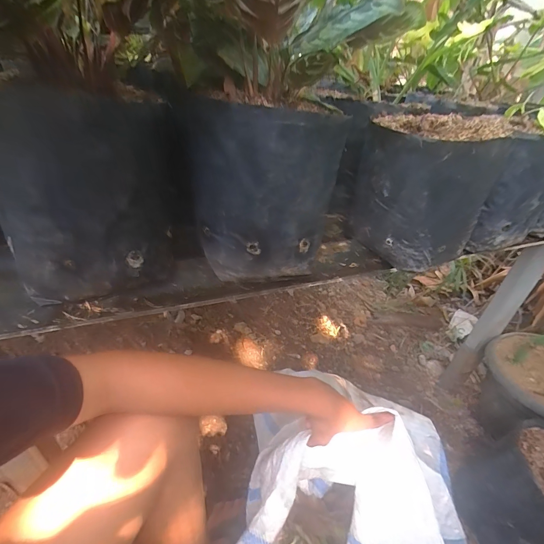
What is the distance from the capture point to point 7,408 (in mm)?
214

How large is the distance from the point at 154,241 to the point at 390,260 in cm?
28.9

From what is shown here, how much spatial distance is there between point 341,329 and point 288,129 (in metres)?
0.904

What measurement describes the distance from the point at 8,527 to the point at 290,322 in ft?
2.915

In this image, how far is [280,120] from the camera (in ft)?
0.849

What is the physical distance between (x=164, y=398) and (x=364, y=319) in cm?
96.5

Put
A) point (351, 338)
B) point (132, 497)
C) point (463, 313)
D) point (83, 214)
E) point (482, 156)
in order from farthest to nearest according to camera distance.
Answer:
point (463, 313) > point (351, 338) > point (482, 156) > point (132, 497) > point (83, 214)

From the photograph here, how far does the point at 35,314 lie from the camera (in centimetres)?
29.4

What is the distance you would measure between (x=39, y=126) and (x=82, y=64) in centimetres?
8.0

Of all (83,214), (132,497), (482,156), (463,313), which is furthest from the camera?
(463,313)

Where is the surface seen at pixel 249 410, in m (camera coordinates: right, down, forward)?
(-0.023, 0.146, 0.326)

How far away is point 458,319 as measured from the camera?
117.3cm

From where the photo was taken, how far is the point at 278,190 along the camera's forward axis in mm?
292

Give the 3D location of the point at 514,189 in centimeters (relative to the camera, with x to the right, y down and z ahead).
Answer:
(32.1, -10.9, 41.0)

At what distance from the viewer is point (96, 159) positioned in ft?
0.742

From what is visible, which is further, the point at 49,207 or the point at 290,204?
the point at 290,204

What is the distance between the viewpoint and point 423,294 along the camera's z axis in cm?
127.2

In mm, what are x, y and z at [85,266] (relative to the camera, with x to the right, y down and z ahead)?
(-164, -5, 273)

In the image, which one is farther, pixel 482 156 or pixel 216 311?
pixel 216 311

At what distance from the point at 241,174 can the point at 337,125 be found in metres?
0.103

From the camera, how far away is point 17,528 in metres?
0.254

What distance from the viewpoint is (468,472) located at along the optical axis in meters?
0.689
